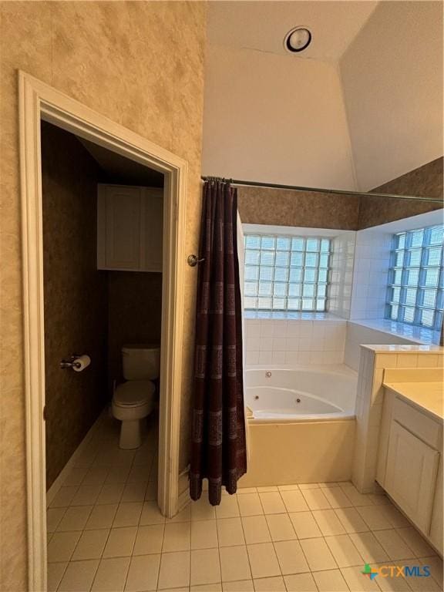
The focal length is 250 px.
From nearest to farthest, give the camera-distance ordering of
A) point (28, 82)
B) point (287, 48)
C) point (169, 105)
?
point (28, 82)
point (169, 105)
point (287, 48)

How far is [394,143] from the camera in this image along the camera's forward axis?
6.82ft

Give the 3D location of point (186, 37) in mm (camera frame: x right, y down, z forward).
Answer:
(-174, -1282, 1243)

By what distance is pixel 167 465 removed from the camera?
1419 mm

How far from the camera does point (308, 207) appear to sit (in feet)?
8.84

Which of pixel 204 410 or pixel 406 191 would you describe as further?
pixel 406 191

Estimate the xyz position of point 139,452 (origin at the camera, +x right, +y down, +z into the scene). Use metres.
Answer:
(-0.66, 1.25, 2.00)

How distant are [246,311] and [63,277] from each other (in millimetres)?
1947

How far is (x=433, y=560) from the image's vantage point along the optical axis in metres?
1.29

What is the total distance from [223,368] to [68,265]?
4.23 ft

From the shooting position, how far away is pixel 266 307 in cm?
311

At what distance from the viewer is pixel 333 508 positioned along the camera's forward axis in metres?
1.57

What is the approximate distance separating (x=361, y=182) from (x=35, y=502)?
10.8 feet

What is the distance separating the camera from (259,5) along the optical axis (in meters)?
1.53

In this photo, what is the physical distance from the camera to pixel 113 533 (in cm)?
135

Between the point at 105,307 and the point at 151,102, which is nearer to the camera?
the point at 151,102

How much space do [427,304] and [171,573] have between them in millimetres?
2825

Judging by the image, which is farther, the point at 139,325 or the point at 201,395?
the point at 139,325

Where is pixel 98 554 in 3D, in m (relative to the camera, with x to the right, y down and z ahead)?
(-0.62, 1.29, 1.25)

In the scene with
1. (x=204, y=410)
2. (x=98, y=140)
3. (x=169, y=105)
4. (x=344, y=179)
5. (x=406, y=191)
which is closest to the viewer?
(x=98, y=140)

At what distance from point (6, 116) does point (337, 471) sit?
8.16 ft

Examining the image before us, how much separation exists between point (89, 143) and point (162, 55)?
999mm

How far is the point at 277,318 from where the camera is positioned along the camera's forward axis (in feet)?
9.00
